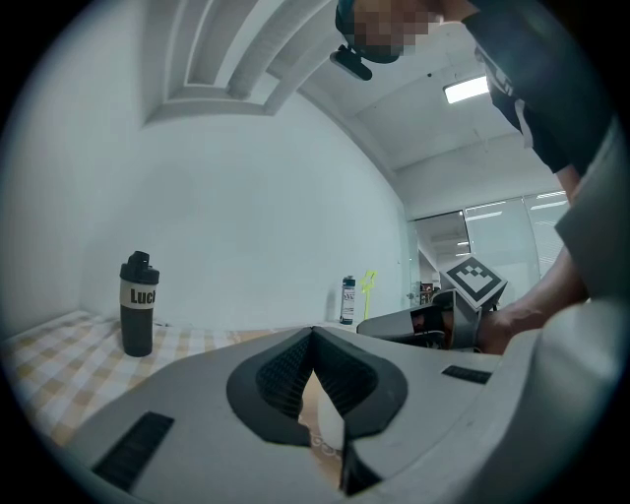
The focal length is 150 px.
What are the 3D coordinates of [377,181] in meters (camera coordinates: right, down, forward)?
(0.737, -0.828, 1.593)

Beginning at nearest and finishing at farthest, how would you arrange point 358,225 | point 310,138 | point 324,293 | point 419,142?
point 324,293
point 310,138
point 358,225
point 419,142

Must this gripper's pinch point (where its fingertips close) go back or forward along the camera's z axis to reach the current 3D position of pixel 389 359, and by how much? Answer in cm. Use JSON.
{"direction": "back", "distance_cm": 5.5}

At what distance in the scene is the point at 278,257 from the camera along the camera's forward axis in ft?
2.11

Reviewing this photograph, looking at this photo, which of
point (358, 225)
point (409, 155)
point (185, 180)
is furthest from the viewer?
point (409, 155)

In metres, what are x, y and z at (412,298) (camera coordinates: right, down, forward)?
(1.460, 0.713, 1.936)

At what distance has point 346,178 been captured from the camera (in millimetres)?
1123

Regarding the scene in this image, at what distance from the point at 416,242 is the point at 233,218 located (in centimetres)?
267.6

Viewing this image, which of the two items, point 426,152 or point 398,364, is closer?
point 398,364

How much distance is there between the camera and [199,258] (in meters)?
0.43

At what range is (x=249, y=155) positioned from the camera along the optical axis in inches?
23.36

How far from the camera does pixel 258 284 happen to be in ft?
1.86

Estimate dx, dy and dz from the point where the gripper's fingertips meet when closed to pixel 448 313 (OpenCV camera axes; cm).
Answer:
(14.5, 1.8, 1.9)

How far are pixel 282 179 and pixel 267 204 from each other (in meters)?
0.17

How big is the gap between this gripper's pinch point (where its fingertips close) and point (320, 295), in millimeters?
697

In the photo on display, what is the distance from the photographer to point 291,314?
25.48 inches

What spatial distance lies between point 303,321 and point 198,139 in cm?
95.5

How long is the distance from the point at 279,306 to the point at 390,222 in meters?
1.60

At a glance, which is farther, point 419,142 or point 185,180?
point 419,142

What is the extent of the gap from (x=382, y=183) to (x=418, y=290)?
1.78 m

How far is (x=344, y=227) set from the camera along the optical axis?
3.282ft

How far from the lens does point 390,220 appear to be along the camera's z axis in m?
1.67

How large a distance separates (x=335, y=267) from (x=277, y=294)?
403 millimetres

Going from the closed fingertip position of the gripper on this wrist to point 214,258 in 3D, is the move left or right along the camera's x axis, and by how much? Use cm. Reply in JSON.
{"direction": "left", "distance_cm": 36.8}

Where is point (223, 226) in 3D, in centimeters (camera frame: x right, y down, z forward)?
(-34.3, -9.2, 50.3)

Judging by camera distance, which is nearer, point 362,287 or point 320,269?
point 320,269

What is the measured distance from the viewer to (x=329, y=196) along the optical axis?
0.94 m
